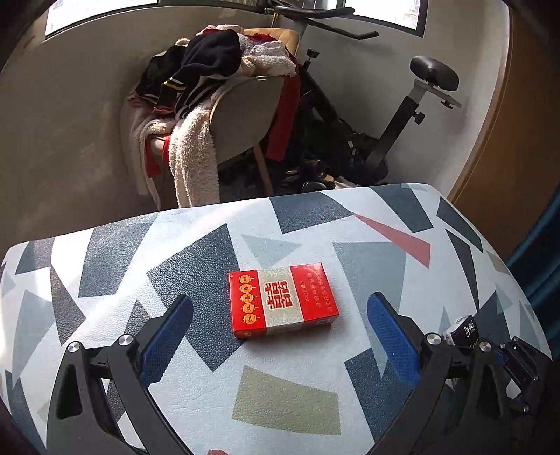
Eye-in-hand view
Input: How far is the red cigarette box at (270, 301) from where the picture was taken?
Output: 17.0cm
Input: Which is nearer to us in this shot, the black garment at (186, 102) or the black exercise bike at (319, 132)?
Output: The black garment
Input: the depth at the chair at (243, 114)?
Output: 52.5cm
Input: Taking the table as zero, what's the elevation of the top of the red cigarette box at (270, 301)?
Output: 2.3cm
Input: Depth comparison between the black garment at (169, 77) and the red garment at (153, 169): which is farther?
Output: The red garment
